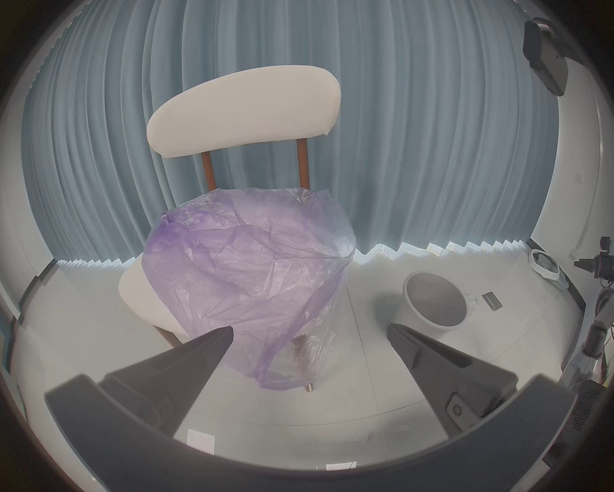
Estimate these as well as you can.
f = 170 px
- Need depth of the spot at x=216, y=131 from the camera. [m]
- 0.333 m
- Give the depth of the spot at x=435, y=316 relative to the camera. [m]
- 0.477 m
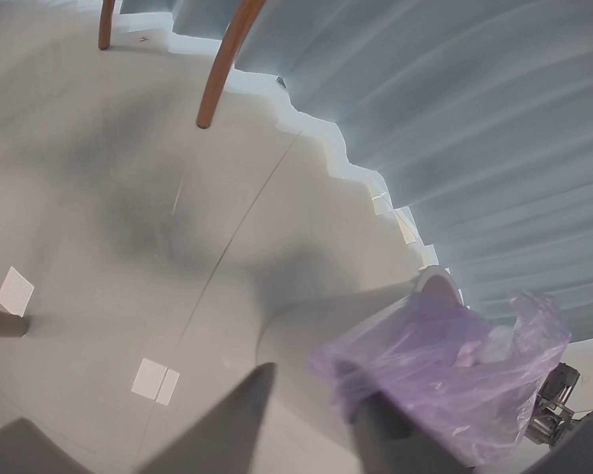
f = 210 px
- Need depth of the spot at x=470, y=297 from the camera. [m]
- 0.781 m
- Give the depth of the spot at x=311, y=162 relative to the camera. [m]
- 0.476 m
